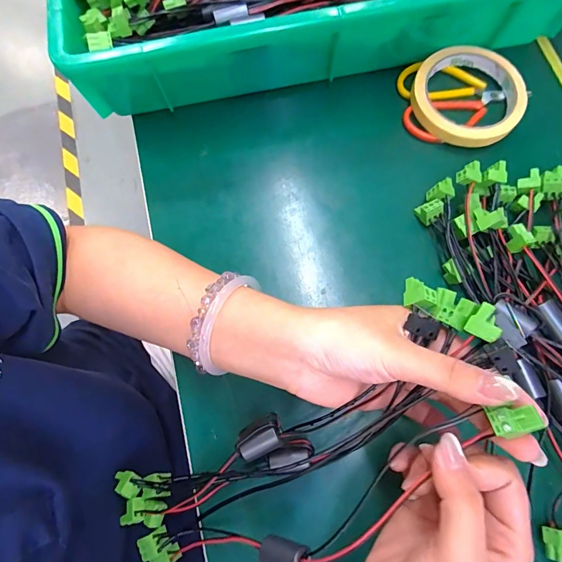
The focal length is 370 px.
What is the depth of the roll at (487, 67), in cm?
32.7
